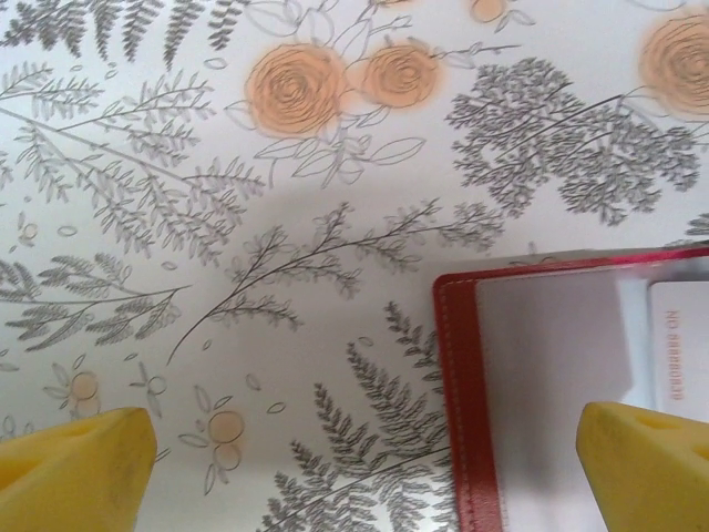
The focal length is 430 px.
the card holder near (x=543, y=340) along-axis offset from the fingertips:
49mm
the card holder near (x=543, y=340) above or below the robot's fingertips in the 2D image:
above
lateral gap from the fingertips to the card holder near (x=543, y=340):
right by 60mm
